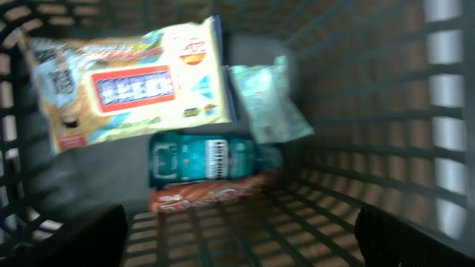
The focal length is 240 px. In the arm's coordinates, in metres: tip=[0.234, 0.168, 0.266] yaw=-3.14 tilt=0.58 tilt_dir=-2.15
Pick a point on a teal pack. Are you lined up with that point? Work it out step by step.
Teal pack: pixel (191, 159)
Going straight down, the gripper lands at: (178, 164)
Offset right in the picture ~ 0.016 m
Offset up in the picture ~ 0.007 m
Picture right, in the arm's axes = (cos(yaw), sin(yaw)) = (cos(-3.14), sin(-3.14)) = (-1.000, -0.002)
Picture up, in the arm's axes = (-sin(yaw), cos(yaw)) = (0.002, -1.000)
Move = offset right * picture right + offset up * picture up = 0.016 * (-1.000, -0.002) + 0.007 * (0.002, -1.000) = (-0.016, -0.007) m
New position = tip + move = (0.234, 0.168) + (-0.016, -0.007) = (0.218, 0.161) m
Distance to move = sqrt((-0.016)**2 + (-0.007)**2) = 0.017 m
Lined up (within 0.02 m)? 0.017 < 0.02, so yes
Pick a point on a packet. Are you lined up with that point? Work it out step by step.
Packet: pixel (132, 86)
Going straight down, the gripper lands at: (178, 164)
Offset right in the picture ~ -0.053 m
Offset up in the picture ~ 0.089 m
Picture right, in the arm's axes = (cos(yaw), sin(yaw)) = (cos(-3.14), sin(-3.14)) = (-1.000, -0.002)
Picture up, in the arm's axes = (-sin(yaw), cos(yaw)) = (0.002, -1.000)
Move = offset right * picture right + offset up * picture up = -0.053 * (-1.000, -0.002) + 0.089 * (0.002, -1.000) = (0.053, -0.089) m
New position = tip + move = (0.234, 0.168) + (0.053, -0.089) = (0.287, 0.079) m
Distance to move = sqrt(0.053**2 + (-0.089)**2) = 0.104 m
Lined up (within 0.02 m)? 0.104 >= 0.02, so no
